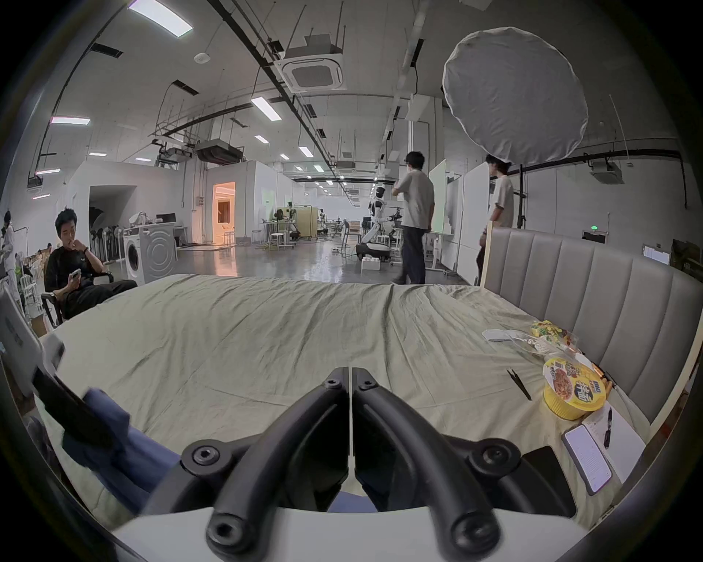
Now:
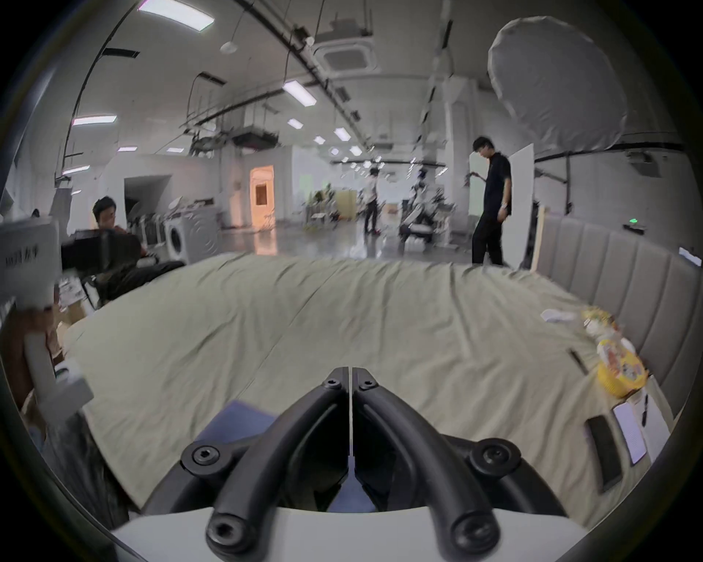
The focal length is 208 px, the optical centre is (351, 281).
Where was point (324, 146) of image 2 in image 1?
[288, 163]
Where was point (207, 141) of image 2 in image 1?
[173, 152]
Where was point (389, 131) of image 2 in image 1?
[352, 149]
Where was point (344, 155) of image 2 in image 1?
[308, 172]
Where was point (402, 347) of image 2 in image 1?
[313, 377]
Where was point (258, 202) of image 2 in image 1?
[220, 219]
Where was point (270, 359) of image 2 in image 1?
[188, 384]
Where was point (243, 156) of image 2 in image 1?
[207, 170]
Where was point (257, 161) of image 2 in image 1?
[221, 176]
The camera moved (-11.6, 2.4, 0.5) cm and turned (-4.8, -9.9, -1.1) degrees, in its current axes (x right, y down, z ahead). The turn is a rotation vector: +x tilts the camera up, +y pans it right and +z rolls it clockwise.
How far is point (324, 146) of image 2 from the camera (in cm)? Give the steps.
In image 1: (288, 163)
Lens distortion: too large to triangulate
Depth ≈ 695.7 cm
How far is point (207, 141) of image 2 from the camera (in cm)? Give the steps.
In image 1: (173, 152)
Lens distortion: too large to triangulate
Depth ≈ 492.4 cm
